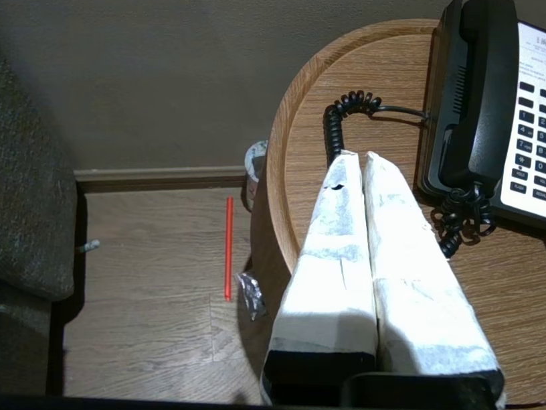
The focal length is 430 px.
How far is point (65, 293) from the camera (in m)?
0.700
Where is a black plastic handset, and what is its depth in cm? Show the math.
Pixel: (475, 151)
Opposite edges: (463, 90), (515, 97)
Span in the image = √((515 - 463)² + (97 - 90)²) = 52 px
Physical span ≈ 4.2 cm
Depth = focal length × physical span / span in the image = 430 × 4.2 / 52 = 34.7 cm
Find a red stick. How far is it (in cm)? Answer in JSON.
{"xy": [228, 242], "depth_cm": 96.9}
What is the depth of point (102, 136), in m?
0.765
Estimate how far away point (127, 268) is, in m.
0.897
